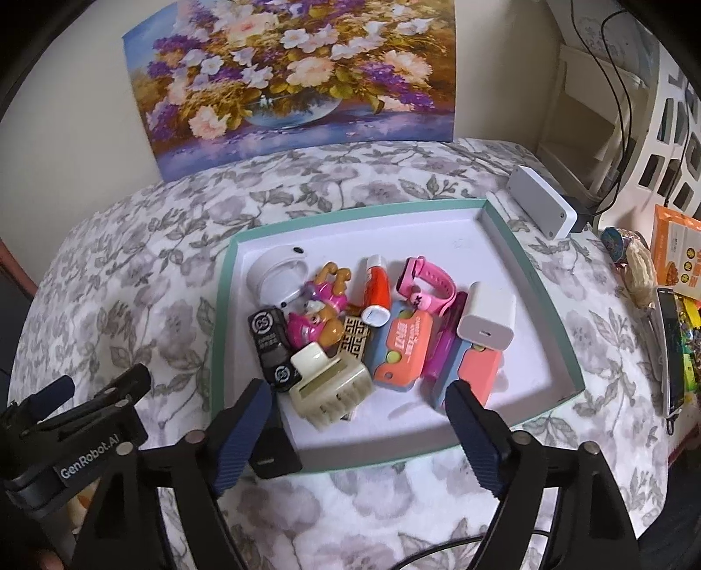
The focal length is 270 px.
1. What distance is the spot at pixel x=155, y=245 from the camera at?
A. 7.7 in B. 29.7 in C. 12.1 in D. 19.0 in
C. 12.1 in
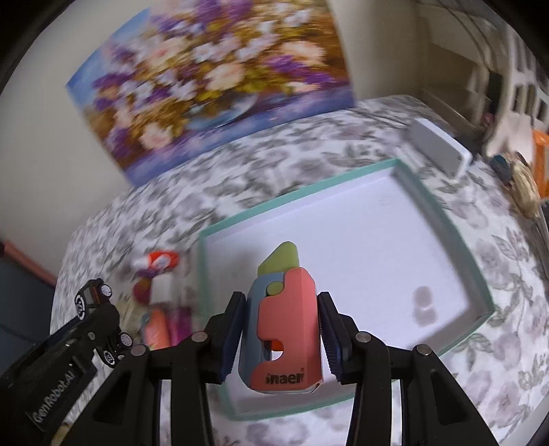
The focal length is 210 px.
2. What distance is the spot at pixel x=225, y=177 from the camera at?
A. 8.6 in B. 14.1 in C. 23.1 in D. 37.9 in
B. 14.1 in
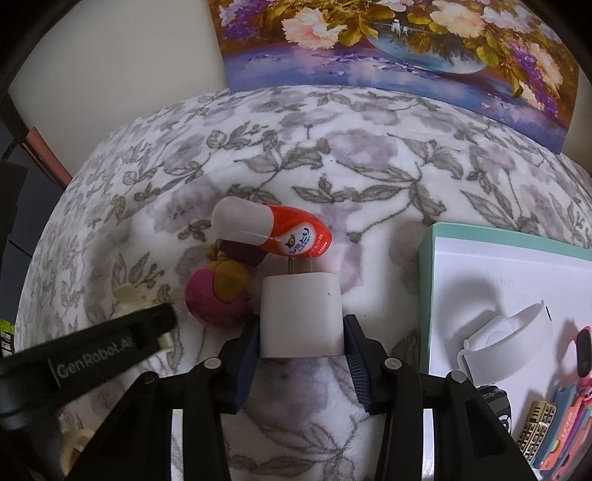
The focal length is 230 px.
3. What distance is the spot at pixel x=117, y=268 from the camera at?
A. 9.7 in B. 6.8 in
B. 6.8 in
